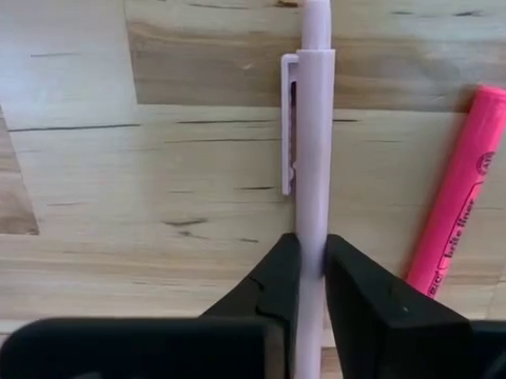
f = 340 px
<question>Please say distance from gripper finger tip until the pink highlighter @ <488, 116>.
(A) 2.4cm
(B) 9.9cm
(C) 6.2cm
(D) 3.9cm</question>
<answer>(C)</answer>
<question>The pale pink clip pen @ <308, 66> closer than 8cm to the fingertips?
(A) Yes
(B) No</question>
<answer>(A)</answer>
